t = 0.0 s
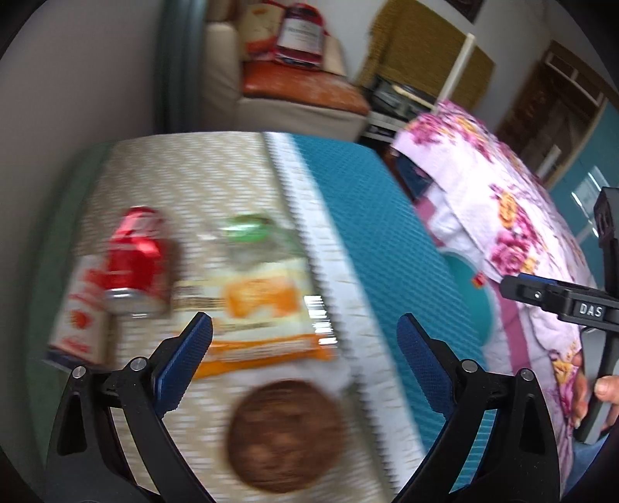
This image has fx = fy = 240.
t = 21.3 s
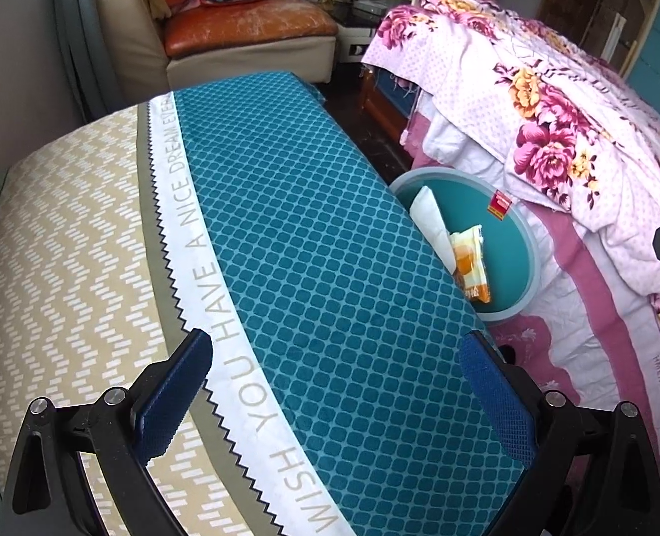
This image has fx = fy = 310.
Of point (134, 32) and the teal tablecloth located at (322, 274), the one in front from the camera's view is the teal tablecloth located at (322, 274).
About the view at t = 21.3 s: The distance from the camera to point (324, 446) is 18 centimetres.
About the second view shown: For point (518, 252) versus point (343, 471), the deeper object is point (518, 252).
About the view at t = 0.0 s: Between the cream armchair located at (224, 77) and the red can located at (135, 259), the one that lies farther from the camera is the cream armchair.
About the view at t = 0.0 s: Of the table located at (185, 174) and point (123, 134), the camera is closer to the table located at (185, 174).
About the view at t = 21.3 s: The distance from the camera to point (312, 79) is 106 centimetres.
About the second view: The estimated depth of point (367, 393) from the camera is 20 centimetres.
